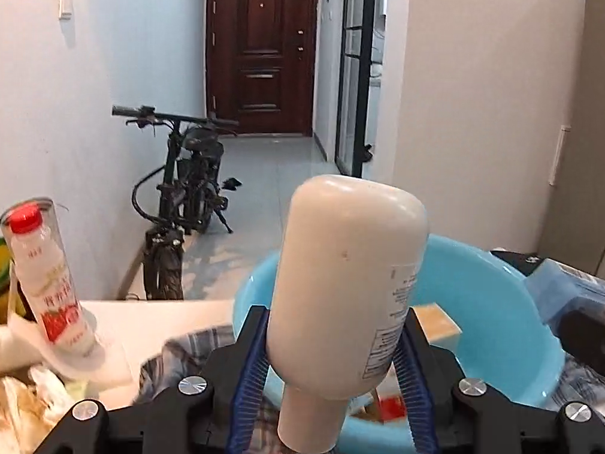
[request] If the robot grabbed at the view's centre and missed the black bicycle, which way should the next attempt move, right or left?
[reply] left
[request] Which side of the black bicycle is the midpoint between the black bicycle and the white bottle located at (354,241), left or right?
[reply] right
